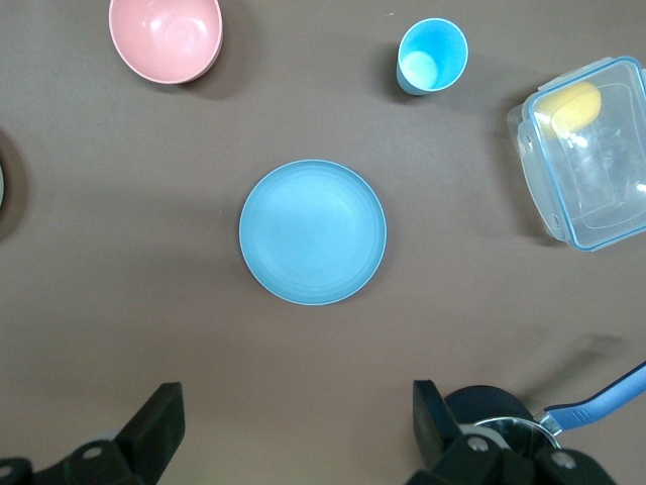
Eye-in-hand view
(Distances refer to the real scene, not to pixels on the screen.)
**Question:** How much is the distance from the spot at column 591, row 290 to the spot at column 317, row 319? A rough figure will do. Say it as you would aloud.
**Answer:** Sixteen inches

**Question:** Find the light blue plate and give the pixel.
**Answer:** column 314, row 231

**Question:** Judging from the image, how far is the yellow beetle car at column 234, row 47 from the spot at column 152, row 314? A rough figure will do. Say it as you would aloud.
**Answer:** Not in view

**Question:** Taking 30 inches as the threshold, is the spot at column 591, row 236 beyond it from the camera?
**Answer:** No

